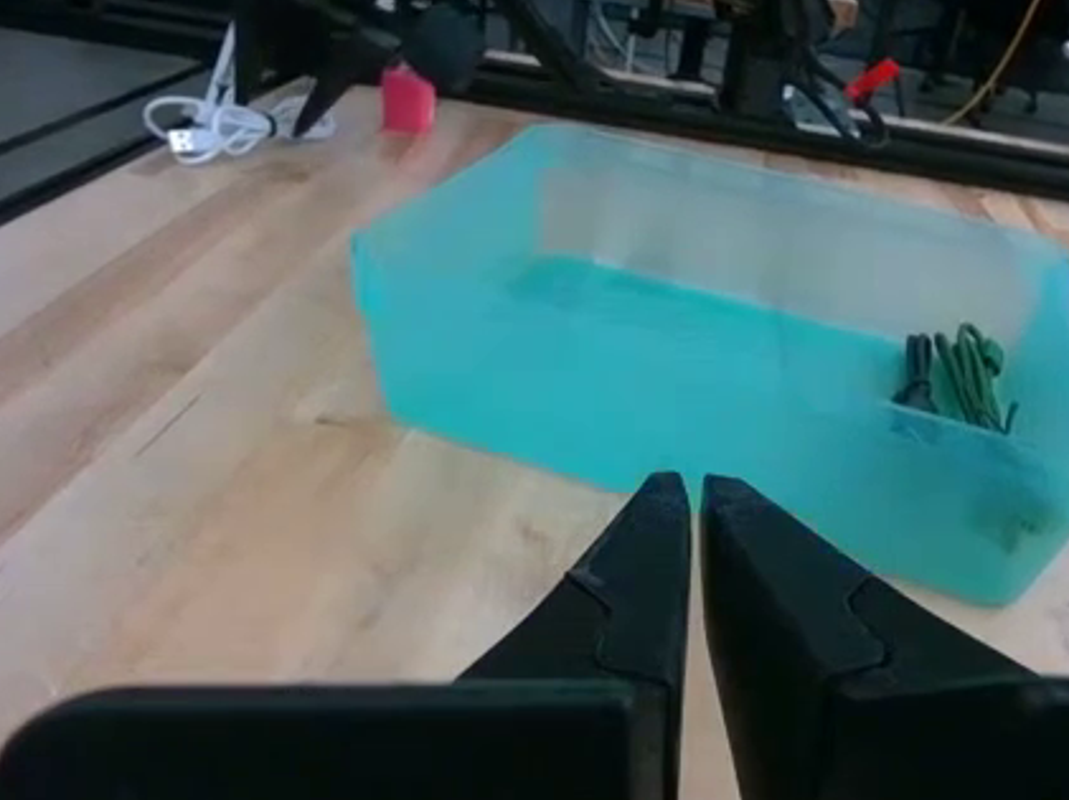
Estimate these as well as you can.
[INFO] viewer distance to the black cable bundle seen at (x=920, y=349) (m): 0.379
